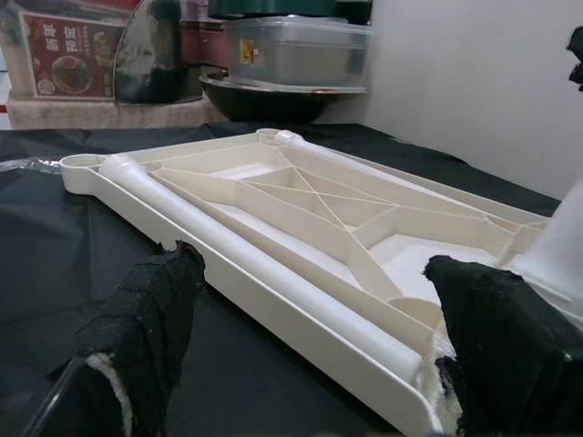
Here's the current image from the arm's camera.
> I need to know: is point (313, 198) nearer the camera than point (306, 167) is?
[A] Yes
[B] No
[A] Yes
> is point (373, 299) further away than 10 centimetres from cam
[A] No
[B] Yes
[B] Yes
> Which one is less deep in the scene, point (158, 359) or point (250, 232)?
[A] point (250, 232)
[B] point (158, 359)
[B] point (158, 359)
> Distance from point (15, 350) to point (158, 359)?
[A] 41.5 centimetres
[B] 22.4 centimetres
[C] 76.9 centimetres
[B] 22.4 centimetres
> Which is nearer to us in this shot, point (15, 350) or point (464, 302)?
[A] point (464, 302)
[B] point (15, 350)
[A] point (464, 302)
